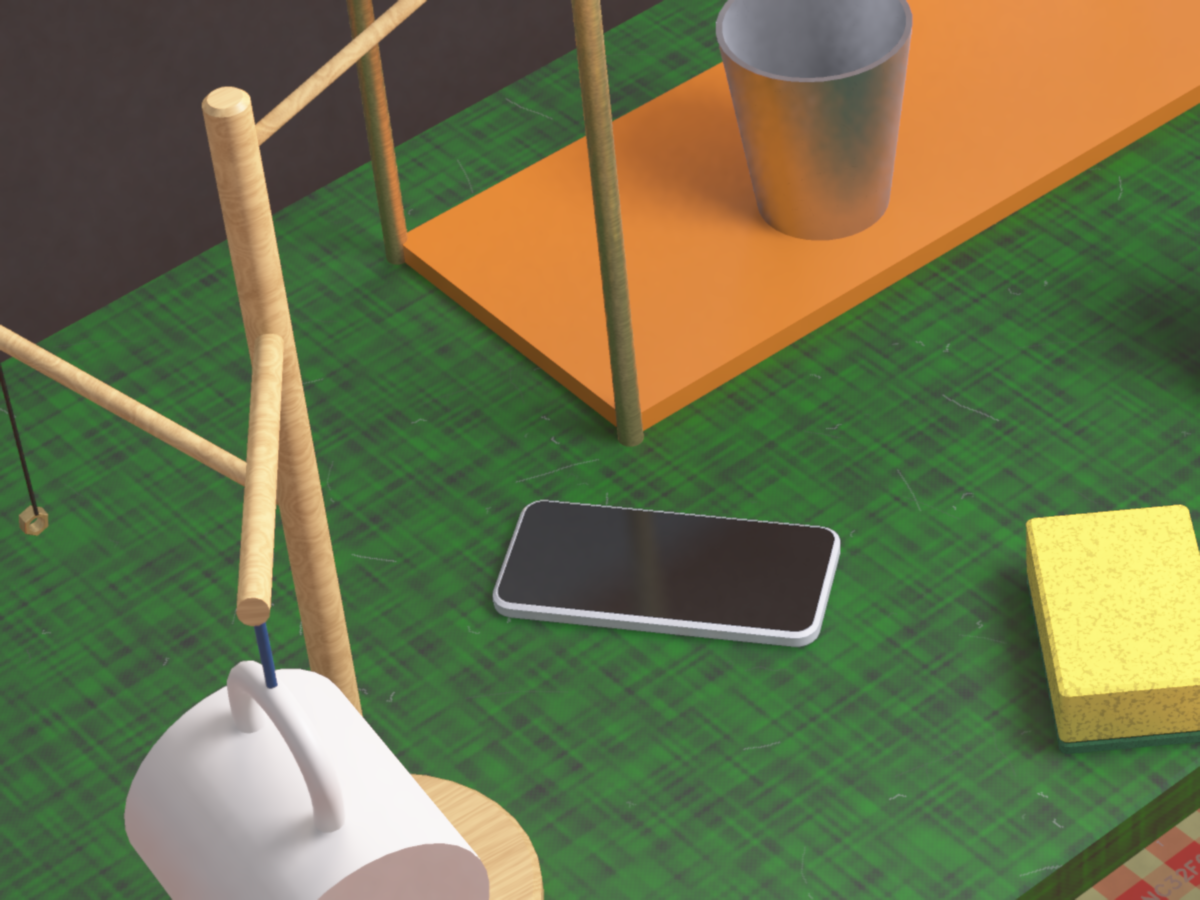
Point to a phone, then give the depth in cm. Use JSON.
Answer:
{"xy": [668, 573], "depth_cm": 155.0}

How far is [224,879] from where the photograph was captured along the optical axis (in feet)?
3.678

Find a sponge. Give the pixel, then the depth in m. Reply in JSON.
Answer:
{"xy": [1118, 626], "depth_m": 1.465}

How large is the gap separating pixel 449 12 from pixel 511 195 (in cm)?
55.8

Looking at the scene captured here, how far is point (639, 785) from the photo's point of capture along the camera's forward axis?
1471mm

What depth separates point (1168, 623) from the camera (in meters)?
1.464

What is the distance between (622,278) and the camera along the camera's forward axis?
1.562 metres

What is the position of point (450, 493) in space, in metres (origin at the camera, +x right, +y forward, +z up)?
(-0.066, 1.612, -0.019)

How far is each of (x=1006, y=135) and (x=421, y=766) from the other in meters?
0.472

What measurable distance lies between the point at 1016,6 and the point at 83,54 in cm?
58.1

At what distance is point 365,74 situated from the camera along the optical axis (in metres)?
1.662

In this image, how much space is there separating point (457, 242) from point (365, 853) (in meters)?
0.660

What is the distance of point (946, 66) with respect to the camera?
1799 mm

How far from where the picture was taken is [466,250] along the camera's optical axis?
1.722 meters

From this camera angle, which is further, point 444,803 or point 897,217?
point 897,217

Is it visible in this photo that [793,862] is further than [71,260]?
No

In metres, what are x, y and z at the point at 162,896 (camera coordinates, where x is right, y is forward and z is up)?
(-0.175, 1.448, -0.178)

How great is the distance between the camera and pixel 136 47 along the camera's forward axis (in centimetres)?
213.2

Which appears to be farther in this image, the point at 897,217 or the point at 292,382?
the point at 897,217
